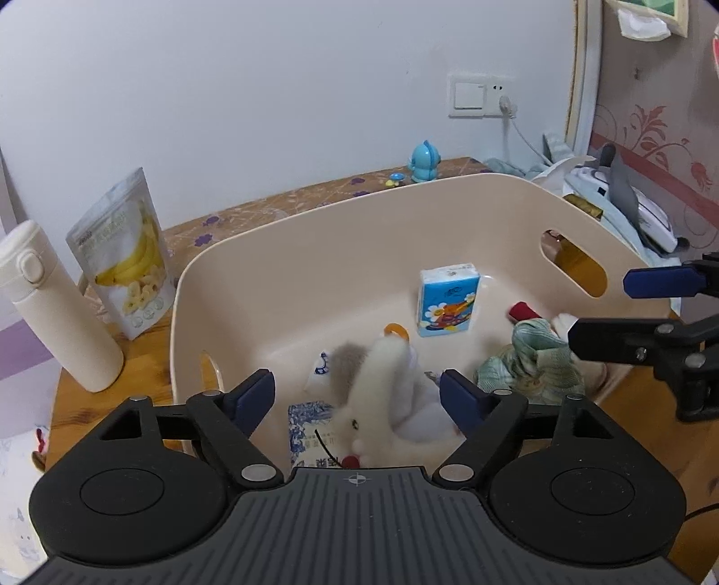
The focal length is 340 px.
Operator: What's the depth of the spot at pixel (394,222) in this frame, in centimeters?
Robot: Roughly 27.2 cm from the viewpoint.
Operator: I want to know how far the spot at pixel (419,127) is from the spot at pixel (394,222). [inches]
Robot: Around 15.0 in.
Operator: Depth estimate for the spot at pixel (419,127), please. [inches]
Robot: 21.7 in, roughly.
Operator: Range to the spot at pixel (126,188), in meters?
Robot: The depth is 0.271 m.
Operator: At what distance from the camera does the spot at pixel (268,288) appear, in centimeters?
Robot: 25.7 cm.
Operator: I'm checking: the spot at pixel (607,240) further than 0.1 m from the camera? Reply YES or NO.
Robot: YES
